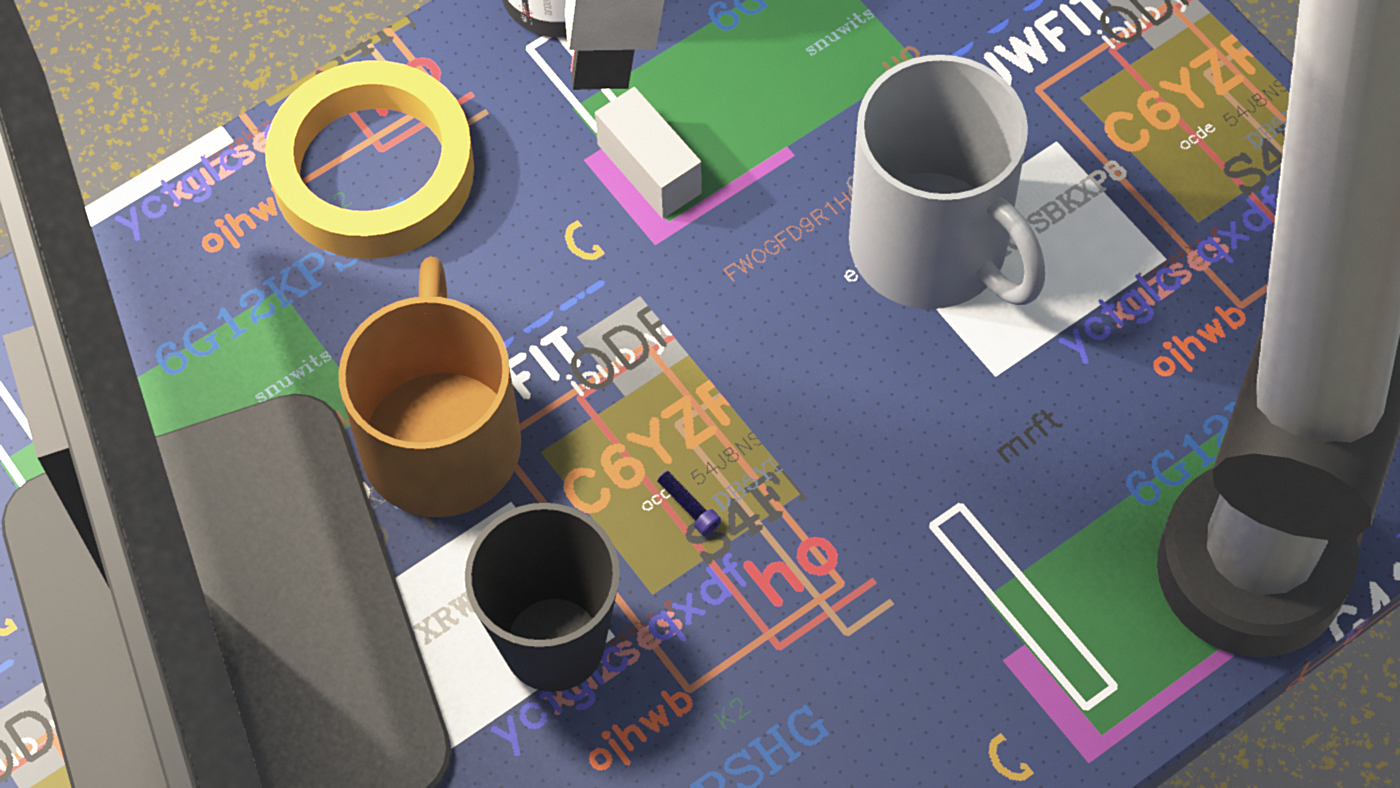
Give an estimate of the distance between the bolt at 690,504 and the cup at 545,592. Answer: 0.08 m
Say the depth of the cup at 545,592. Answer: 1.27 m
How far off is the bolt at 690,504 from whoever took this picture? Answer: 1.29 m
